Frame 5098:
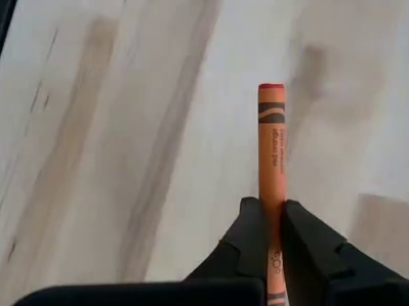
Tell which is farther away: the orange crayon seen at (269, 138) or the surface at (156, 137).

the surface at (156, 137)

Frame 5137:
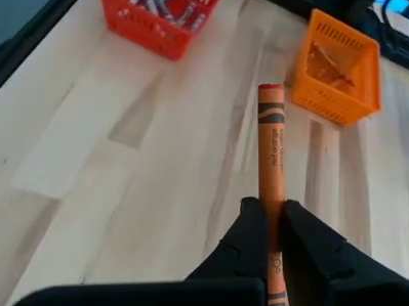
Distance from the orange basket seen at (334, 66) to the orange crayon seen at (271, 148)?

442 millimetres

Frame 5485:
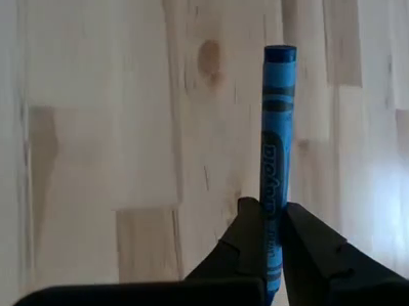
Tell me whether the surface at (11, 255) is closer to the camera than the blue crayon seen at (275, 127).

no

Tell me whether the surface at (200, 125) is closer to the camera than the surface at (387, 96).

yes

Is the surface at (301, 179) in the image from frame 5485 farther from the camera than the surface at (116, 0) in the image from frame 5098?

yes

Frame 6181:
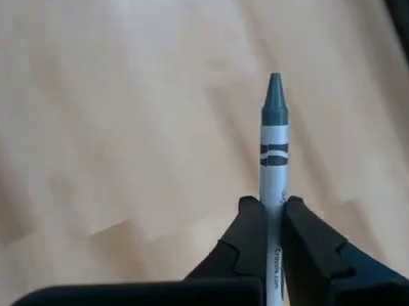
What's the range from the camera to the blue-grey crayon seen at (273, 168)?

94 millimetres

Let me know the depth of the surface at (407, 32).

211 millimetres

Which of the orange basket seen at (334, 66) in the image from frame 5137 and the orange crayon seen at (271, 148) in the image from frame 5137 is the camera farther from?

the orange basket

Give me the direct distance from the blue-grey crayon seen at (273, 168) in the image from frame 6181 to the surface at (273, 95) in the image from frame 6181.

21 millimetres

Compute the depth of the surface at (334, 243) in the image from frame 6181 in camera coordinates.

70 millimetres

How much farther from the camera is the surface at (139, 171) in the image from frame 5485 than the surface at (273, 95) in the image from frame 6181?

126 millimetres

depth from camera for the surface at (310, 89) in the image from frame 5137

396 millimetres

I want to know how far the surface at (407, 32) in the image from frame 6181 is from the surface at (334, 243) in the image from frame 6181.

206 millimetres

